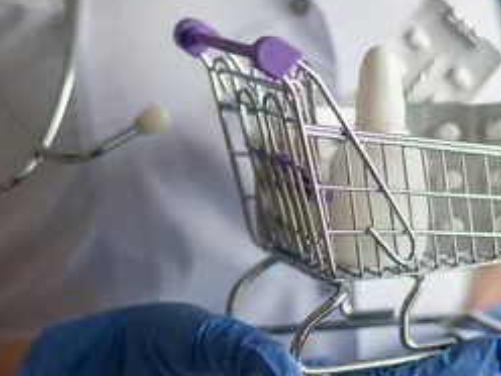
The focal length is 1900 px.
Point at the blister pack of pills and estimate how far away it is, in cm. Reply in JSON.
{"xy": [479, 176], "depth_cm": 63.8}
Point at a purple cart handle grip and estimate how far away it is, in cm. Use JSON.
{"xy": [257, 51], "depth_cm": 59.5}
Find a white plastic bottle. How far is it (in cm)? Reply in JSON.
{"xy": [390, 168], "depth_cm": 62.7}
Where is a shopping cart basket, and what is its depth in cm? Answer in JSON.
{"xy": [380, 203], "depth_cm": 62.8}
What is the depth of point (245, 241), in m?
0.74
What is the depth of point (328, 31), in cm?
74.3
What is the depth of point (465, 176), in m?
0.64
